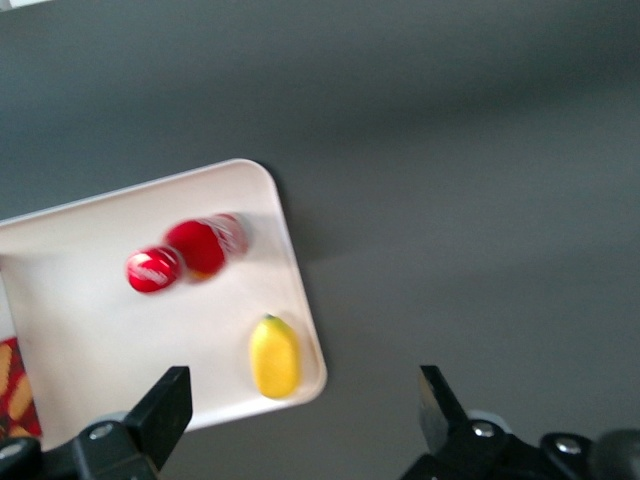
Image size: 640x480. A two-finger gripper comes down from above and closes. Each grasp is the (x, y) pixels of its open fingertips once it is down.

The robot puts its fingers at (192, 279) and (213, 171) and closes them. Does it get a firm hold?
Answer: No

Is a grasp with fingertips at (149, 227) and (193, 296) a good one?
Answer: Yes

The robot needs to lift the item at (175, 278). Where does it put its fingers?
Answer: [[167, 228], [195, 287]]

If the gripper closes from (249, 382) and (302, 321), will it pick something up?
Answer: Yes

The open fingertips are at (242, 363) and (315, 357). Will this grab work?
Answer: Yes

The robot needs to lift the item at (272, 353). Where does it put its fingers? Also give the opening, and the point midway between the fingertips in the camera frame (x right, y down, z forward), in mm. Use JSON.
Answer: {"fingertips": [[245, 353], [310, 348]], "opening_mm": 68, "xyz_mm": [-49, 116, 404]}

